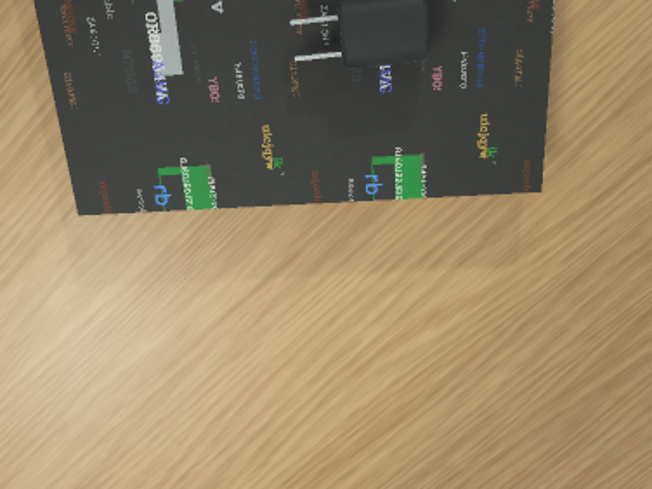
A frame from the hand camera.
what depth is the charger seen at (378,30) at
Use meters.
Depth: 0.261m.
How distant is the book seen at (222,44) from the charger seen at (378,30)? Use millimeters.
About 62mm apart.
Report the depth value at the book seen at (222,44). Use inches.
About 11.0in.
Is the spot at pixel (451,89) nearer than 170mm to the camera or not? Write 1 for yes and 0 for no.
0
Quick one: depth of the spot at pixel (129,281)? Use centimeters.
It's about 33.4cm away.
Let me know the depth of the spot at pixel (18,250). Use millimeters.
Close to 330mm.
